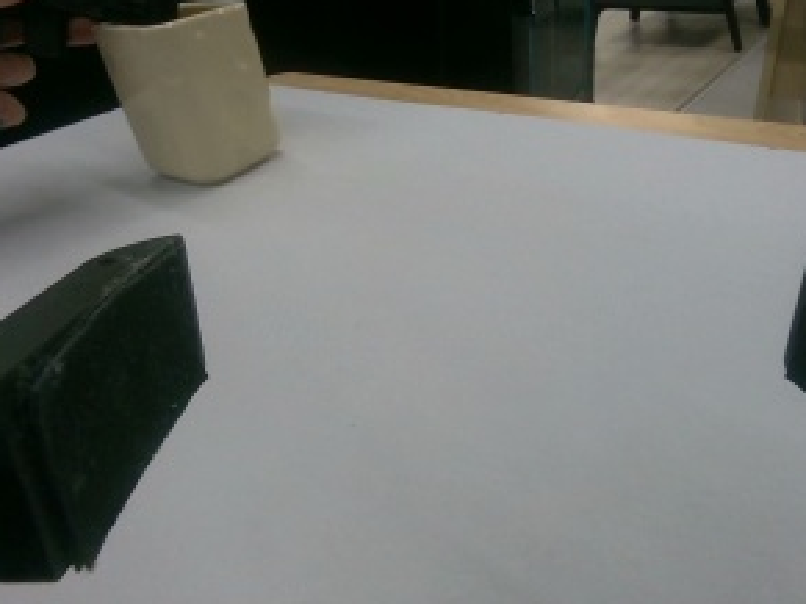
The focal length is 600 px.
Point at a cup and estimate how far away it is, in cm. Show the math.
Pixel: (184, 65)
Edges: (171, 20), (212, 181)
Span in the image = sqrt((212 - 171)**2 + (181 - 20)**2) = 166 px
Physical span ~ 10.5 cm
Distance = focal length * physical span / span in the image = 600 * 10.5 / 166 = 38.0 cm
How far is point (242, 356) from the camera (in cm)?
26.2
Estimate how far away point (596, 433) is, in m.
0.203
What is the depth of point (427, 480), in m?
0.196
